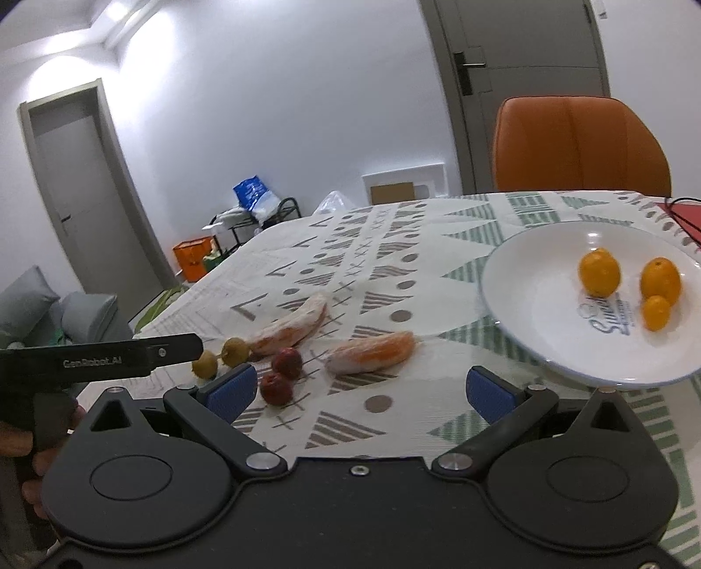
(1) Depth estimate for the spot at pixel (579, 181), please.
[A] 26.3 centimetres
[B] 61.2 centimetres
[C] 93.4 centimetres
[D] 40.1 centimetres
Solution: B
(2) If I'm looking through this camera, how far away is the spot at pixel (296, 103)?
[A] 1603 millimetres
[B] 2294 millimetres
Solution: A
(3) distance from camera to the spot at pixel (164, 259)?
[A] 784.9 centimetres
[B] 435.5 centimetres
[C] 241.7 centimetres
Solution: C
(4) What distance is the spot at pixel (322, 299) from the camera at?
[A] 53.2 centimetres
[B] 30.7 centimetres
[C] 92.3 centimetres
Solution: B
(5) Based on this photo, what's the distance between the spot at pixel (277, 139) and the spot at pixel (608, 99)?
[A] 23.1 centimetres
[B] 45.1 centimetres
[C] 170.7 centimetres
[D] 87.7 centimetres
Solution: C
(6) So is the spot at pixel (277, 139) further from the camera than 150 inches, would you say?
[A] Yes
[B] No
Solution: B
